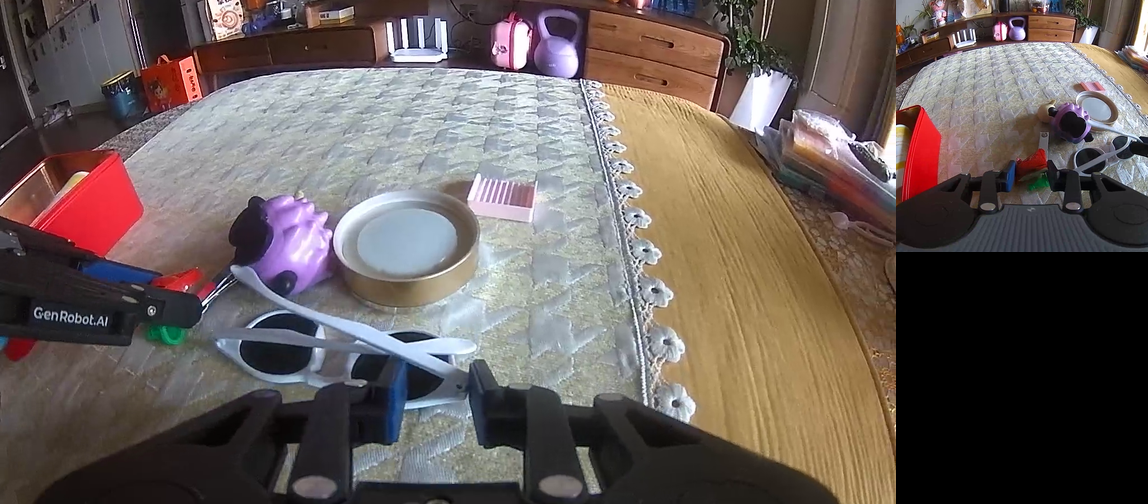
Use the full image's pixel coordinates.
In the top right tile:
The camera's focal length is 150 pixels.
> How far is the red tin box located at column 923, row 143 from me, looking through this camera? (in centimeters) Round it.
14 cm
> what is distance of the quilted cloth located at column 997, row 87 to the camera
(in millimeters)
276 mm
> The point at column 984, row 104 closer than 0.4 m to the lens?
Yes
